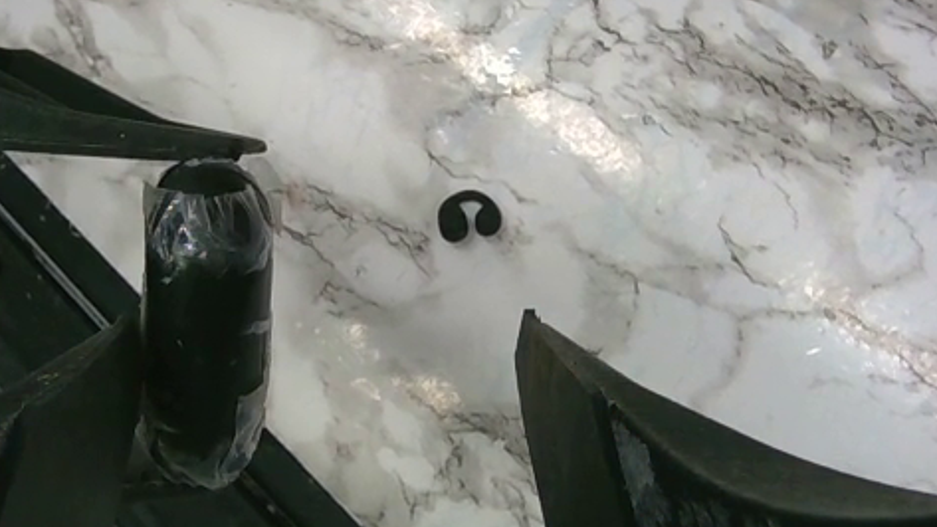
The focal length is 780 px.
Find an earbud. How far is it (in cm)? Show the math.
Pixel: (454, 224)
Edges: (439, 220), (498, 209)
Span in pixels = √((498 - 439)² + (220 - 209)²) = 60 px
Real span ≈ 2.5 cm
Distance = focal length · real span / span in pixels = 780 · 2.5 / 60 = 32.5 cm
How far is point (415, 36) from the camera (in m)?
0.355
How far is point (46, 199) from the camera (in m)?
0.423
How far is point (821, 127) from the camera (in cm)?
29.5
